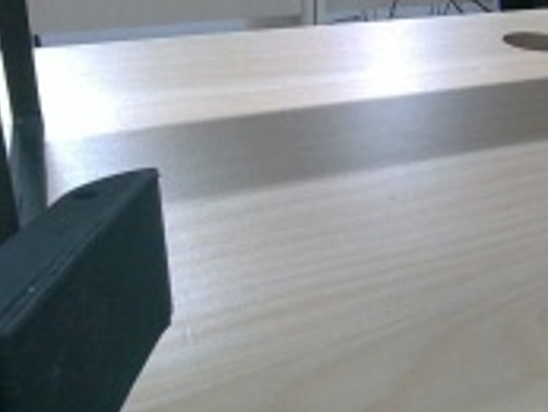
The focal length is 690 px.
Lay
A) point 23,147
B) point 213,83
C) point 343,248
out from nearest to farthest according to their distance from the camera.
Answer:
point 343,248 < point 23,147 < point 213,83

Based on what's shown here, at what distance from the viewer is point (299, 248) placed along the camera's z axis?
0.272 meters

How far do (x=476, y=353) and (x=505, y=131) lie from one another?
7.66 inches

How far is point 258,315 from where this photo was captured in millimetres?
237

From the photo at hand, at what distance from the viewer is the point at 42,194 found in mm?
314

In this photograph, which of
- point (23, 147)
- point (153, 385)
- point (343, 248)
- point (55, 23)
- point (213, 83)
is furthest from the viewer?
point (55, 23)

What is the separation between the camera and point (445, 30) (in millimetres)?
579

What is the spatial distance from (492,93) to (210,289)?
26.7 cm

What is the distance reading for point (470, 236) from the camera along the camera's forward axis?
27.7 centimetres

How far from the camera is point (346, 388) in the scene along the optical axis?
0.204 metres

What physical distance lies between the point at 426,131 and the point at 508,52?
0.639 ft

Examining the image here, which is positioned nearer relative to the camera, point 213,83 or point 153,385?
point 153,385

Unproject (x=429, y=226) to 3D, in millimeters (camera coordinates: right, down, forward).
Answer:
(65, 9, 284)

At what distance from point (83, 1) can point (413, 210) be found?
1.055 m

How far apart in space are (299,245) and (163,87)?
20.3 cm

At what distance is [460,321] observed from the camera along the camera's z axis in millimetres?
229

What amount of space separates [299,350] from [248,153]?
0.489 ft

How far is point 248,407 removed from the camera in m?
0.200

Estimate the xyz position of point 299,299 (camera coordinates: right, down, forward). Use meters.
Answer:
(0.010, 0.032, 0.243)

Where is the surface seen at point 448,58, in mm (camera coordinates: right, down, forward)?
(131, -111, 499)

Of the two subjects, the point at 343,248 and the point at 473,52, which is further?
the point at 473,52

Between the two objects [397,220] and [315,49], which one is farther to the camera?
[315,49]

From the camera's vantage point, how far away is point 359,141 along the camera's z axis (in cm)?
36.3
